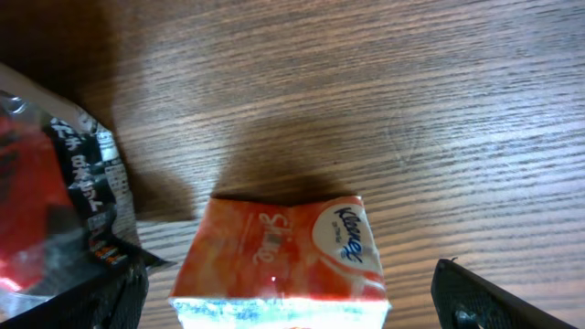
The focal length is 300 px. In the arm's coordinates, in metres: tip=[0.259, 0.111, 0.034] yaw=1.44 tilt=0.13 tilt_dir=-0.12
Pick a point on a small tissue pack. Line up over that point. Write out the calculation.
Small tissue pack: pixel (279, 251)
Spot straight below the gripper: (289, 185)
Offset right in the image ≈ -0.003 m
Offset up in the image ≈ -0.007 m
Image right, in the arm's axes = (cos(yaw), sin(yaw)) = (cos(1.44), sin(1.44)) = (0.130, 0.991)
Image up, in the arm's axes = (-sin(yaw), cos(yaw)) = (-0.991, 0.130)
Move = offset right · image right + offset up · image up = -0.003 · (0.130, 0.991) + (-0.007) · (-0.991, 0.130) = (0.007, -0.004) m
Target = tip + move = (0.259, 0.111) + (0.007, -0.004) = (0.266, 0.107) m
Length of the move = √(0.007² + (-0.004)²) = 0.008 m
Lined up before the move (within 0.02 m)? 0.008 < 0.02, so yes
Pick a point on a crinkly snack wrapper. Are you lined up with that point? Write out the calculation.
Crinkly snack wrapper: pixel (55, 201)
Spot straight below the gripper: (289, 185)
Offset right in the image ≈ -0.085 m
Offset up in the image ≈ 0.011 m (measured in the arm's xy plane; from this camera angle, the point appears below the landing spot)
Image right, in the arm's axes = (cos(yaw), sin(yaw)) = (cos(1.44), sin(1.44)) = (0.130, 0.991)
Image up, in the arm's axes = (-sin(yaw), cos(yaw)) = (-0.991, 0.130)
Move = offset right · image right + offset up · image up = -0.085 · (0.130, 0.991) + 0.011 · (-0.991, 0.130) = (-0.022, -0.083) m
Target = tip + move = (0.259, 0.111) + (-0.022, -0.083) = (0.237, 0.028) m
Length of the move = √((-0.022)² + (-0.083)²) = 0.086 m
Lined up (within 0.02 m)? 0.086 ≥ 0.02, so no
